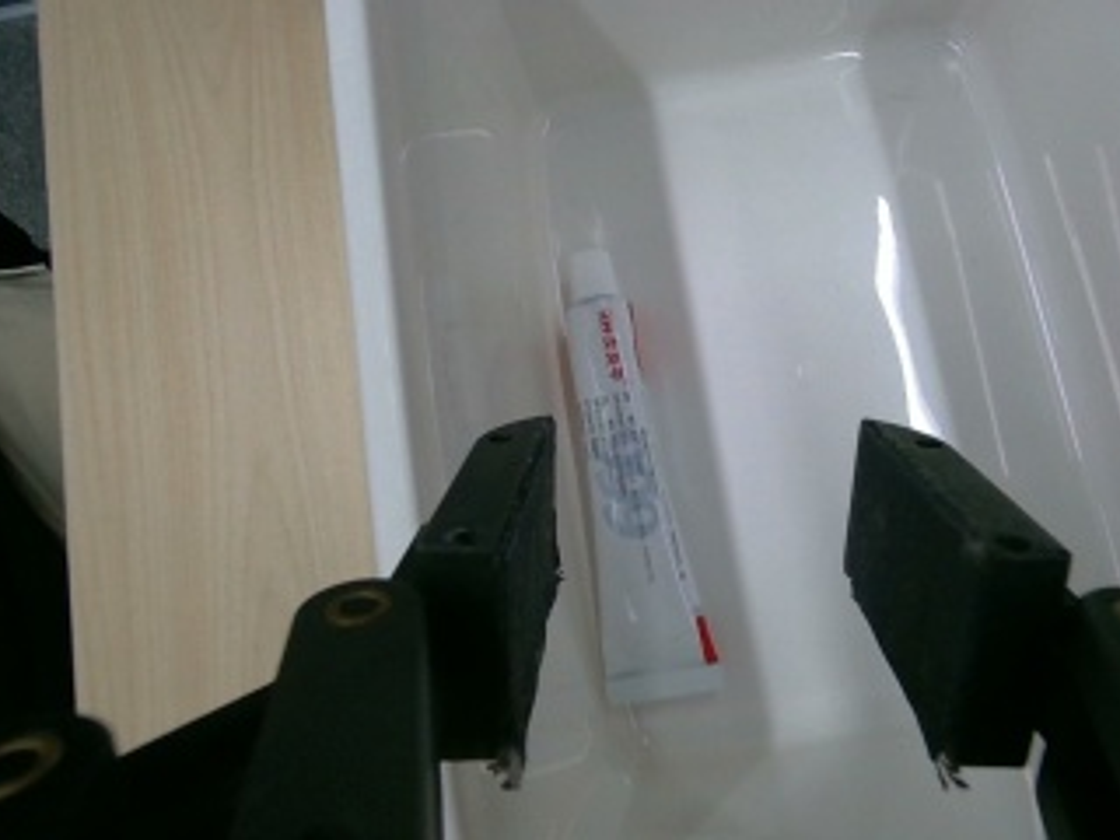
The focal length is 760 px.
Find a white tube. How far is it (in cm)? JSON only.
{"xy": [652, 621], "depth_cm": 22.0}
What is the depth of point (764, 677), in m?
0.227
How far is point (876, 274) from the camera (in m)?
0.246
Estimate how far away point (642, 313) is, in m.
0.250
